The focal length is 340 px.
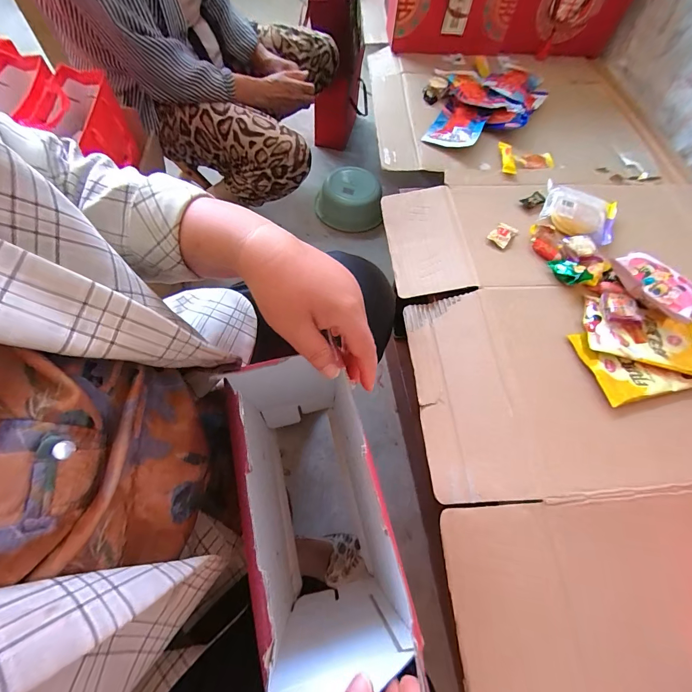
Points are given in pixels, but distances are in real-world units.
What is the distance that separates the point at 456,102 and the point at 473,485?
73.0cm

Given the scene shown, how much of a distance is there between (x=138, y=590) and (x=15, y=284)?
0.186 metres

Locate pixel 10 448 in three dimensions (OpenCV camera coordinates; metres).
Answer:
(-0.168, 0.051, 0.173)

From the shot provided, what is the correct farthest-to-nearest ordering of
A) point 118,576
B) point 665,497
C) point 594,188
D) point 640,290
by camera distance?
point 594,188 > point 640,290 > point 665,497 > point 118,576

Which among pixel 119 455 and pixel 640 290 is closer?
pixel 119 455

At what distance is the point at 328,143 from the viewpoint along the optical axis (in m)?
1.412

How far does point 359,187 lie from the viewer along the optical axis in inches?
46.09

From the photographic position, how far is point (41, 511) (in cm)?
17.5

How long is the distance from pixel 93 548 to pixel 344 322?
0.219 meters

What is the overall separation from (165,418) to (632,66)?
1.245 m

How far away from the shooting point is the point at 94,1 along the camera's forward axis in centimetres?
57.7

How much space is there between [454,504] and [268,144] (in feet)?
2.522

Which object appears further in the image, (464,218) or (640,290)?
(464,218)

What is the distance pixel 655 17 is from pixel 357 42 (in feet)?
2.923

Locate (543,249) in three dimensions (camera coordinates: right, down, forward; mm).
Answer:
(308, -150, 535)

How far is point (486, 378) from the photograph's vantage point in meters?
0.446

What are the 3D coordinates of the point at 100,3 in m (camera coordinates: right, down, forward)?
(-0.413, -0.577, 0.580)

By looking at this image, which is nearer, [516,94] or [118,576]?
[118,576]

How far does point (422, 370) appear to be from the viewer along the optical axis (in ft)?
1.524

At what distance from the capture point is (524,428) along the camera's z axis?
41.2cm

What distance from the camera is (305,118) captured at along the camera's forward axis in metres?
1.300

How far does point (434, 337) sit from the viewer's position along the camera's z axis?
491 millimetres

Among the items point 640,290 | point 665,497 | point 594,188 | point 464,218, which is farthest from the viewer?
point 594,188
